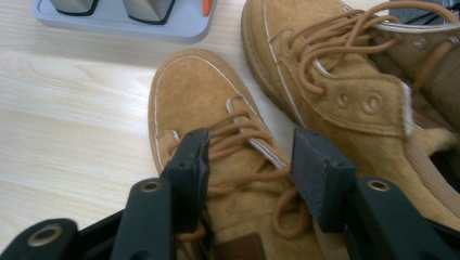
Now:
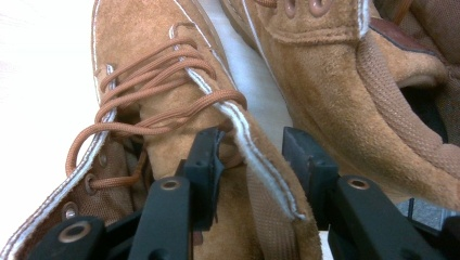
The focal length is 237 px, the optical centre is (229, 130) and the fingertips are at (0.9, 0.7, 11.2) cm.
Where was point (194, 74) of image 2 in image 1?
[257, 143]
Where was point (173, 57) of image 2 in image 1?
[234, 128]
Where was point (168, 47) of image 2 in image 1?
[229, 118]
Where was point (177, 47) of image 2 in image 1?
[236, 119]
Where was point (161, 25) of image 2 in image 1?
[216, 98]
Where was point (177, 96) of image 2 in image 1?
[237, 159]
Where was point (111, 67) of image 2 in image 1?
[175, 132]
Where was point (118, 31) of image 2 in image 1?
[180, 102]
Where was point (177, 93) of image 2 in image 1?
[237, 156]
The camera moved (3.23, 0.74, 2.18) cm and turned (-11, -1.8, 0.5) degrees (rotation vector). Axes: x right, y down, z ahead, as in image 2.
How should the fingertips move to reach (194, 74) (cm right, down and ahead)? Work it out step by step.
In image 1: (257, 143)
Lens distortion: small
With the camera's turn undone = (257, 143) rotated by (11, 1.8, -0.5) degrees = (265, 97)
Disparity in x = 265 − 194 = 71 px
Pixels from centre = 265 − 229 = 36 px
Depth = (focal length × move right − pixels from centre × move ahead) ÷ disparity = (237 × 3.23 − 36 × 2.18) ÷ 71 = (765.51 − 78.48) ÷ 71 = 687.03 ÷ 71 = 9.7 cm
Right of the camera = (x − centre x) × depth ÷ focal length = (194 − 229) × 9.7 ÷ 237 = -1.4 cm
Down from the camera = (y − centre y) × depth ÷ focal length = (74 − 130) × 9.7 ÷ 237 = -2.3 cm
From the fingertips = (right, down, depth) − fingertips = (-1.4, -2.3, 9.7) − (0.9, 0.7, 11.2) = (-2.3, -3.0, -1.5) cm
Would closing now pinch that exact spot? no
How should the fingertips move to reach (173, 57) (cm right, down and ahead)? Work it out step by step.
In image 1: (234, 128)
Lens distortion: small
With the camera's turn undone = (234, 128) rotated by (11, 1.8, -0.5) degrees = (241, 82)
Disparity in x = 241 − 173 = 68 px
Pixels from centre = 241 − 229 = 12 px
Depth = (focal length × move right − pixels from centre × move ahead) ÷ disparity = (237 × 3.23 − 12 × 2.18) ÷ 68 = (765.51 − 26.16) ÷ 68 = 739.35 ÷ 68 = 10.9 cm
Right of the camera = (x − centre x) × depth ÷ focal length = (173 − 229) × 10.9 ÷ 237 = -2.6 cm
Down from the camera = (y − centre y) × depth ÷ focal length = (57 − 130) × 10.9 ÷ 237 = -3.4 cm
From the fingertips = (right, down, depth) − fingertips = (-2.6, -3.4, 10.9) − (0.9, 0.7, 11.2) = (-3.5, -4.1, -0.3) cm
Would closing now pinch that exact spot? no
